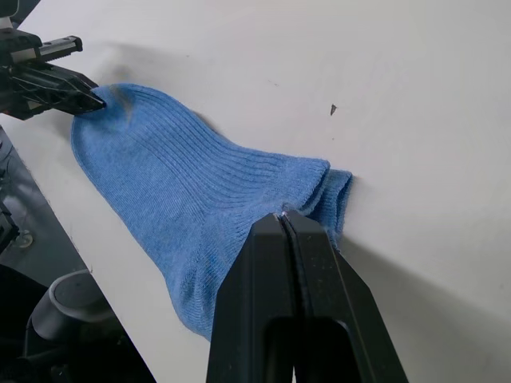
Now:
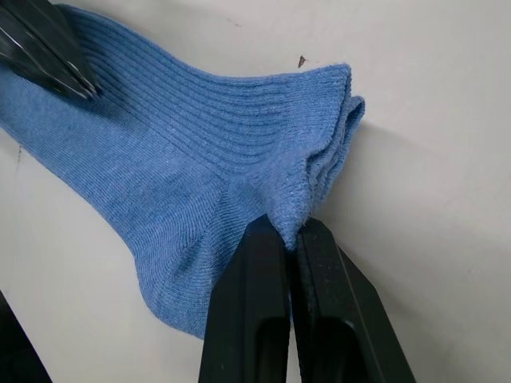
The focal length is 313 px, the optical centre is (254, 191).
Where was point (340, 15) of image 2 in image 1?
[362, 65]
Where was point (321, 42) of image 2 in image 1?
[347, 92]
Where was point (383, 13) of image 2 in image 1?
[400, 58]
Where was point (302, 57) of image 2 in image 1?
[333, 106]
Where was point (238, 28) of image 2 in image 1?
[276, 88]
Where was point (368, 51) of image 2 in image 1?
[389, 95]
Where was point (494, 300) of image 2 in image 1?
out of view
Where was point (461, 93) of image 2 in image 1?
[478, 123]
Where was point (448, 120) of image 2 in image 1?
[467, 149]
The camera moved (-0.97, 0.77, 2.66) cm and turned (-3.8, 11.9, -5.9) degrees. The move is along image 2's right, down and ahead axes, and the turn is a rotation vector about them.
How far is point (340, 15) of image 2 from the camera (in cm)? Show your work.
Same point in image 1: (362, 65)
Lens distortion: small
Without the rotation = (362, 65) rotated by (3.8, -11.9, 5.9) degrees = (308, 56)
Shift in y = 56 - 15 = 41 px
Pixels from centre = 56 - 191 = -135 px
Depth = (focal length * move down - pixels from centre * move ahead) / shift = (313 * 0.77 - (-135) * 2.66) / 41 = (241.01 - (-359.1)) / 41 = 600.11 / 41 = 14.6 cm
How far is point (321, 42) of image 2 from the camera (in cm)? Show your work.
Same point in image 1: (347, 92)
Lens distortion: small
Without the rotation = (347, 92) rotated by (3.8, -11.9, 5.9) degrees = (291, 80)
Shift in y = 80 - 42 = 38 px
Pixels from centre = 80 - 191 = -111 px
Depth = (focal length * move down - pixels from centre * move ahead) / shift = (313 * 0.77 - (-111) * 2.66) / 38 = (241.01 - (-295.26)) / 38 = 536.27 / 38 = 14.1 cm
